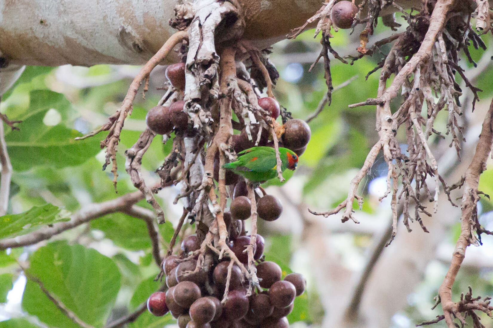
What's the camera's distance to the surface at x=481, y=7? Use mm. 819 millimetres
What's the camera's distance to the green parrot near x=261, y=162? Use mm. 913 millimetres
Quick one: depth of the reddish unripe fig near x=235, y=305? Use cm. 88.3 centimetres
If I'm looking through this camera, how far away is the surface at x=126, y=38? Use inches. 42.6 inches
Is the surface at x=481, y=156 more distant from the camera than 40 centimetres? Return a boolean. true
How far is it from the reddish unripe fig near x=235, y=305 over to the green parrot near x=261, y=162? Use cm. 18.0 centimetres
